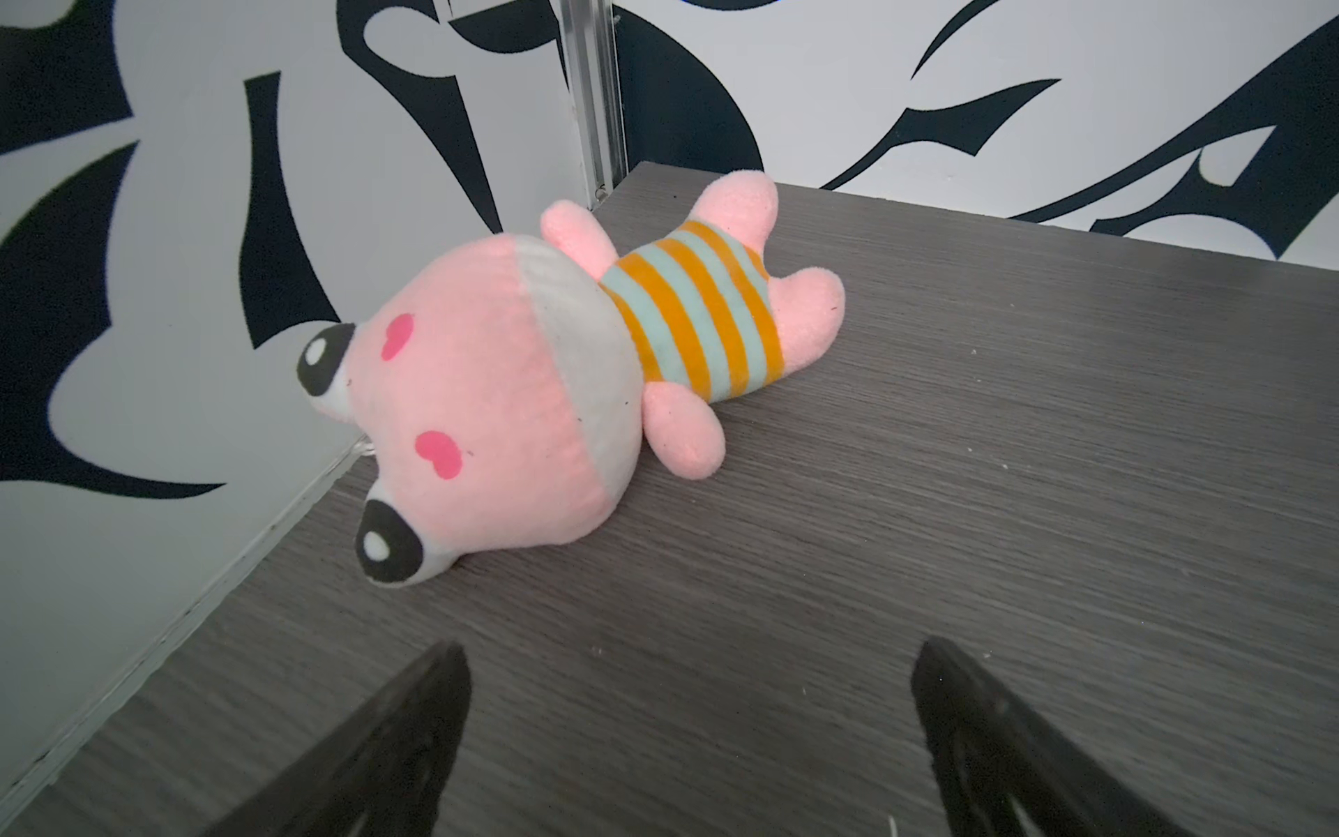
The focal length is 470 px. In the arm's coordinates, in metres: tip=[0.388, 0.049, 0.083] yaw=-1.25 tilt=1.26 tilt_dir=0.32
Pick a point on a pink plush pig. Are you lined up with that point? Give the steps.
Pink plush pig: at (507, 390)
Where the gripper would land if it went straight down: (677, 751)
Error right in the image ≈ -0.050 m
Error up in the image ≈ 0.068 m
Image right, in the arm's axes = (cos(yaw), sin(yaw)) = (cos(-1.25), sin(-1.25)) = (0.315, -0.949)
Image up, in the arm's axes = (-sin(yaw), cos(yaw)) = (0.949, 0.315)
Move = error right × image right + error up × image up = -0.050 × (0.315, -0.949) + 0.068 × (0.949, 0.315) = (0.049, 0.069) m
Target = tip + move = (0.388, 0.049) + (0.049, 0.069) = (0.437, 0.118) m
Distance to move = √(0.049² + 0.069²) = 0.085 m
Lined up (within 0.02 m)? 0.085 ≥ 0.02, so no
